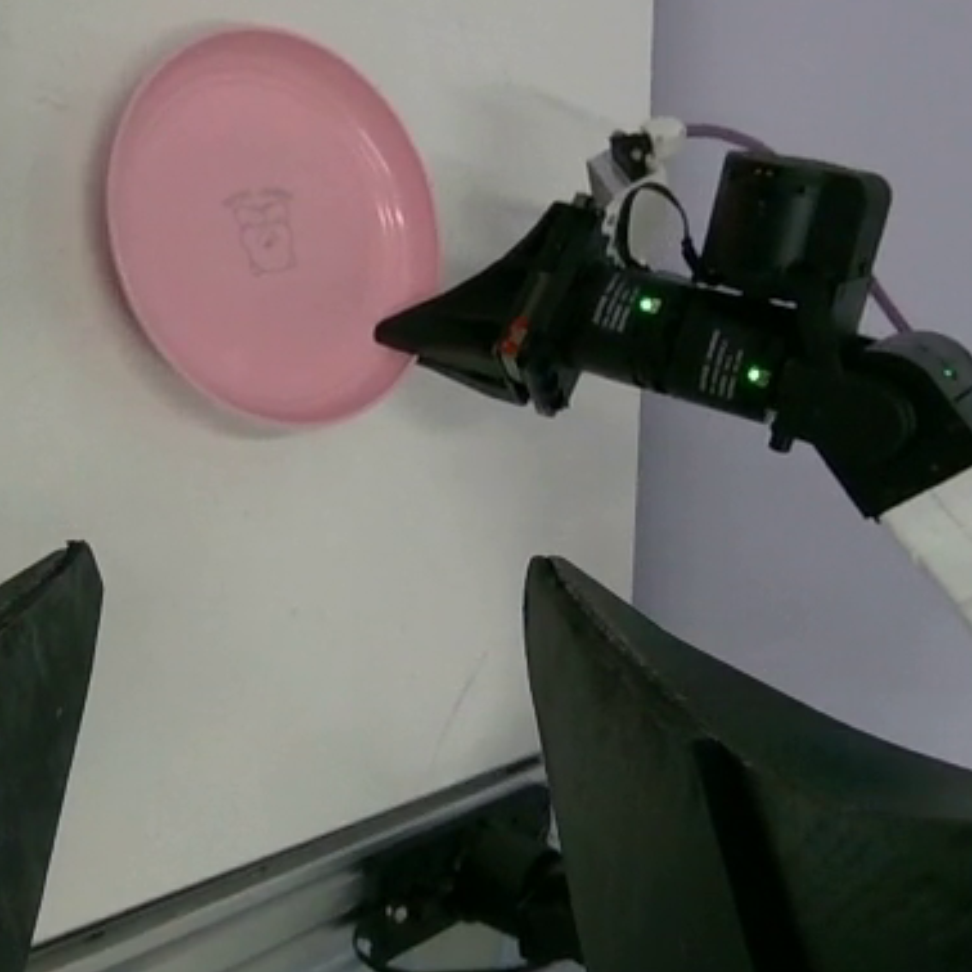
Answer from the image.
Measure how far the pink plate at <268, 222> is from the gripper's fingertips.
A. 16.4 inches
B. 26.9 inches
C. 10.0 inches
A. 16.4 inches

